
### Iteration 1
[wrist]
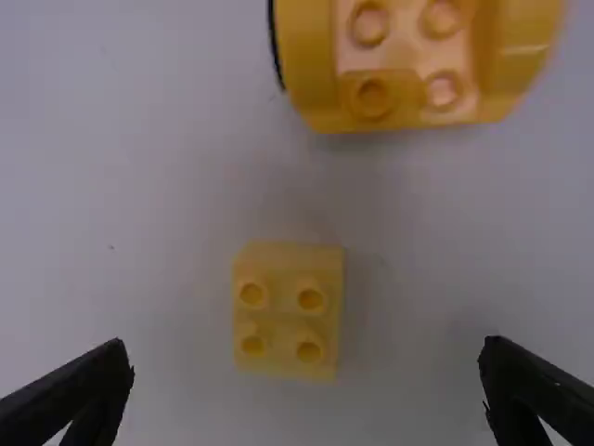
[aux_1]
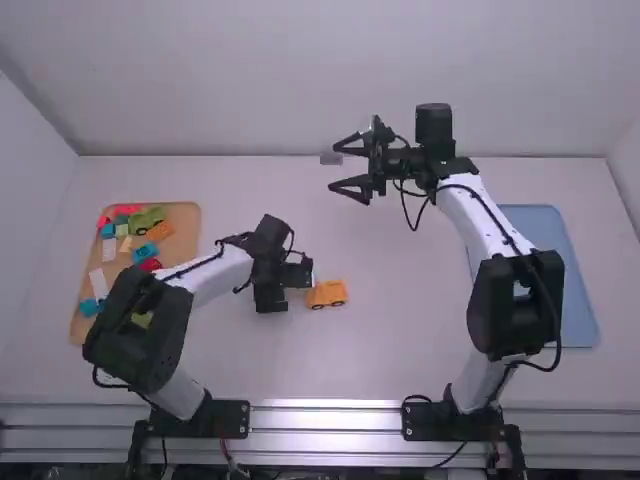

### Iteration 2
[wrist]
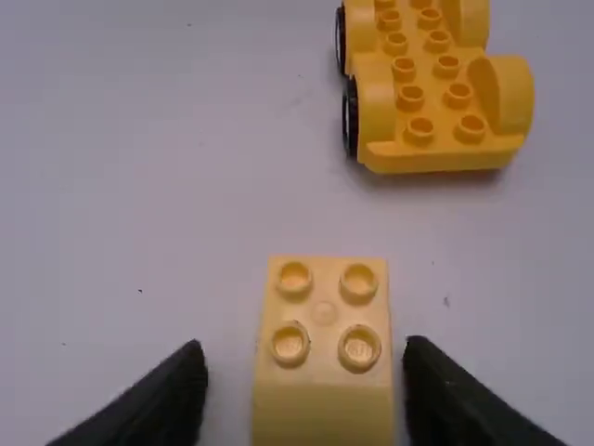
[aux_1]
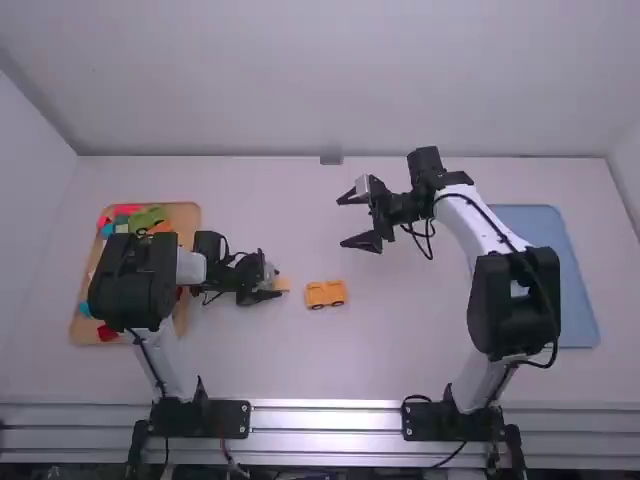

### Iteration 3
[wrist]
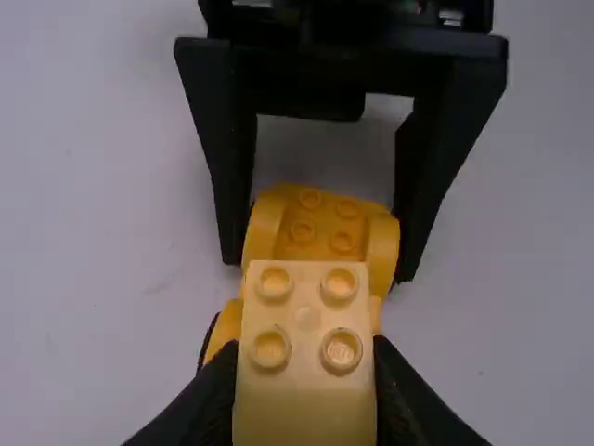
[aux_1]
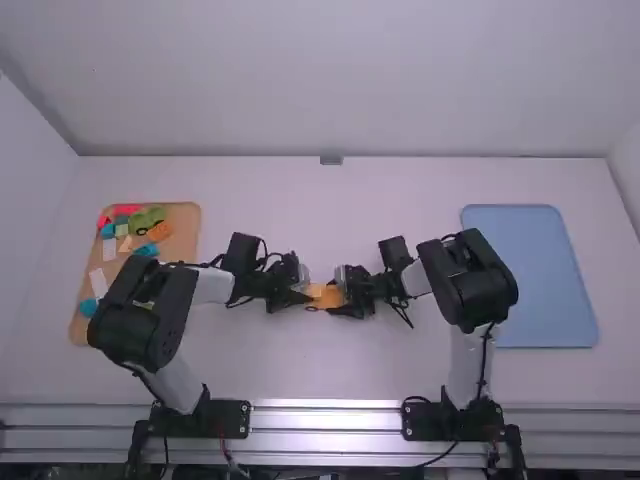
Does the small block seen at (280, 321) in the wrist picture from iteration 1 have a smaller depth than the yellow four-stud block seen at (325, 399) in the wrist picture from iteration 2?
No
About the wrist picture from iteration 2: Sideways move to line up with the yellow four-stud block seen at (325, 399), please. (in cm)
0.4 cm to the right
